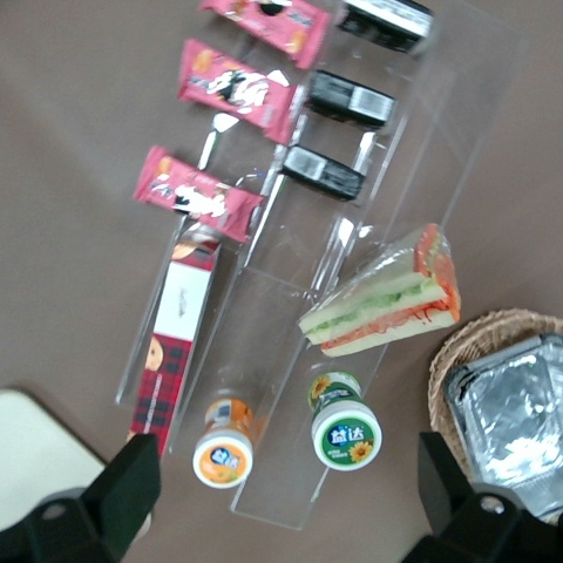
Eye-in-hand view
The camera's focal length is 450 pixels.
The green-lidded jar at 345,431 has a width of 4.8 centimetres.
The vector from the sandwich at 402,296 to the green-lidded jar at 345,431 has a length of 12.0 centimetres.
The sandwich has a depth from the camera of 32.4 centimetres.
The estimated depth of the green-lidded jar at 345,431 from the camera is 35.7 centimetres.
